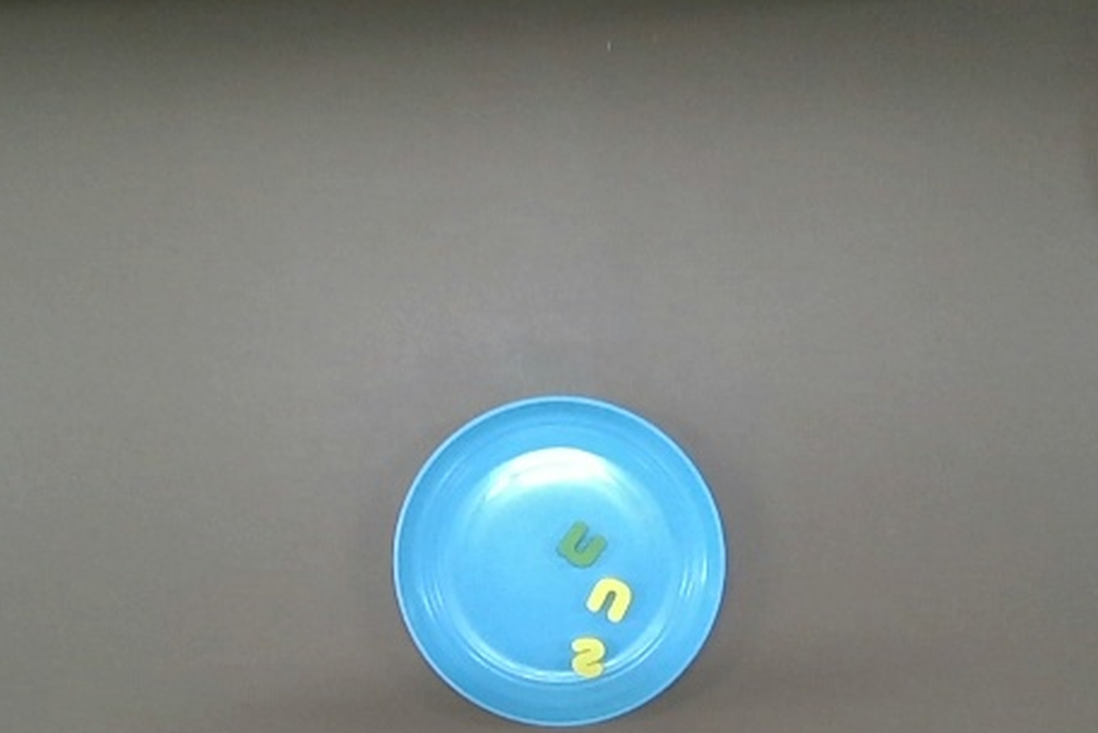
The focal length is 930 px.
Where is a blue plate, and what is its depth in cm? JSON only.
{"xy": [558, 532], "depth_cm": 57.6}
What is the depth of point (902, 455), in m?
0.579
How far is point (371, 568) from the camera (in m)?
0.583
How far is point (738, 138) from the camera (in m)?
0.576
